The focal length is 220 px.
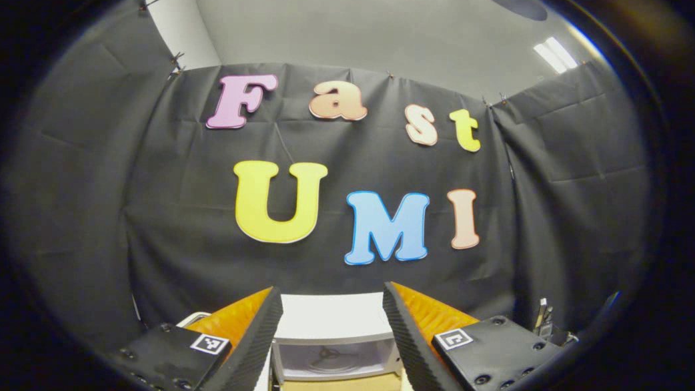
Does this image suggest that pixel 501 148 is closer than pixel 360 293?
No

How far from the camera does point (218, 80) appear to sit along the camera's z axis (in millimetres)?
774

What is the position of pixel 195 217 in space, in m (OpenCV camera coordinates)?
(-0.560, 0.098, 0.639)

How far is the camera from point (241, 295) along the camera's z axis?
2.094 ft

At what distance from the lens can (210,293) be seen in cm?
60.9

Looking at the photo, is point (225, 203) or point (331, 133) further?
point (331, 133)

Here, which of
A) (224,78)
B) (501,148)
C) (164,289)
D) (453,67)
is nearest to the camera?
(164,289)

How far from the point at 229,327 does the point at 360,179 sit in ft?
2.549

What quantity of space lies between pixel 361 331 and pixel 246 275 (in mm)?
478

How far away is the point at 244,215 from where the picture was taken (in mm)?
691

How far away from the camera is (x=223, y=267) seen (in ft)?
2.097

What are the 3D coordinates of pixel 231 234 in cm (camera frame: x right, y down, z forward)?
(-41.2, 16.2, 66.8)

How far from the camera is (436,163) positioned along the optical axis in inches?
36.69

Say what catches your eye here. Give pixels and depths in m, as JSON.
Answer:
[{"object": "microwave oven", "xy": [333, 332], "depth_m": 0.389}]

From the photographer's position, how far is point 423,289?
2.617ft

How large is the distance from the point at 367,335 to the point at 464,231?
72.9 cm

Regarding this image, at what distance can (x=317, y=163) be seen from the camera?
809 millimetres

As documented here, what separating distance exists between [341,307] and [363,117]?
84.6 cm
